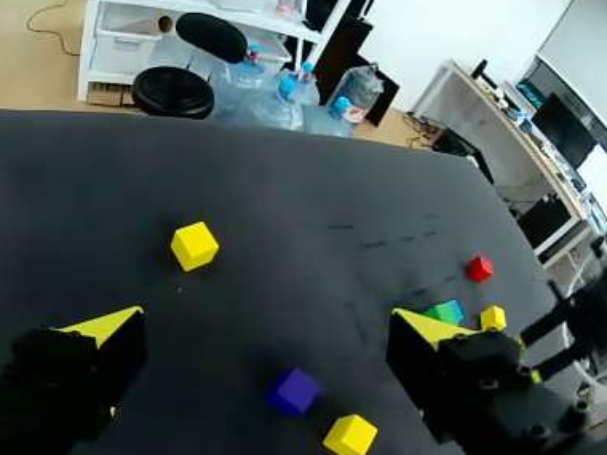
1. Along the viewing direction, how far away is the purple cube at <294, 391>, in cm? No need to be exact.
The purple cube at <294, 391> sits about 25cm away.
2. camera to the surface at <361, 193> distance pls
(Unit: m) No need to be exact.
It's 0.51m away.
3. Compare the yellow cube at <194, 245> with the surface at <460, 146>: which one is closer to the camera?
The yellow cube at <194, 245> is nearer the lens.
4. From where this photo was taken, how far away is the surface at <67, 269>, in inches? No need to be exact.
The camera is 9in from the surface at <67, 269>.
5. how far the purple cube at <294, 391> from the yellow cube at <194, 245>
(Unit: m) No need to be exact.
Straight line: 0.15m.
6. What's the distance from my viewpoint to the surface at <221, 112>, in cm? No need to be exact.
138cm or so.
